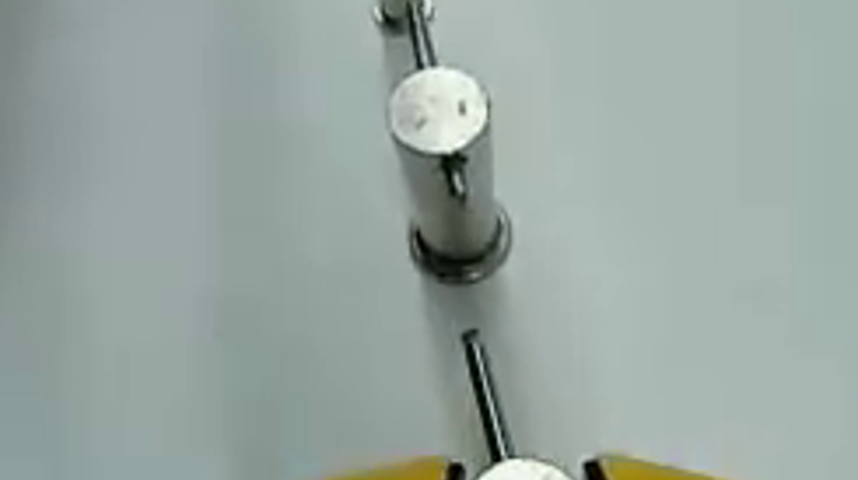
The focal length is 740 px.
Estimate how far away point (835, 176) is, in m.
0.201
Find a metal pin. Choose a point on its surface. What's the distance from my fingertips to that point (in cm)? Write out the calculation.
Where the fingertips would meet: at (505, 474), depth ≈ 12.5 cm
Metal pin: at (443, 117), depth ≈ 13.8 cm
Ahead = object depth - fingertip depth = 13.8 - 12.5 = 1.3 cm
Right of the fingertips ≈ -1.2 cm
Down from the fingertips ≈ -6.5 cm
Distance = √(ahead² + right² + down²) = √(1.3² + (-1.2)² + (-6.5)²) = 6.7 cm
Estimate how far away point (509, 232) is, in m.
0.189
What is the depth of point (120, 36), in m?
0.235
